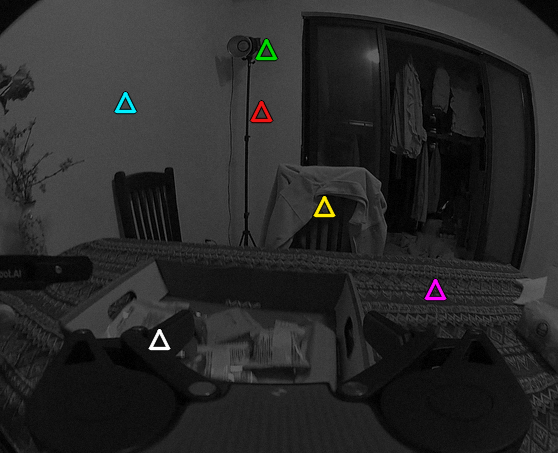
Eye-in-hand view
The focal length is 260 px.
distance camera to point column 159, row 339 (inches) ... 4
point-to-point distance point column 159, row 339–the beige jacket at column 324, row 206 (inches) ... 44
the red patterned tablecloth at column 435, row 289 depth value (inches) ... 18
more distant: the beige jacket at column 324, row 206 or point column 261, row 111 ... point column 261, row 111
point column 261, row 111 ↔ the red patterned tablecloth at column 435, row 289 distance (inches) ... 67
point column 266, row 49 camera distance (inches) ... 60
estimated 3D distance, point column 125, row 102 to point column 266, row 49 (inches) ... 52
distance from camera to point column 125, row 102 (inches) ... 30
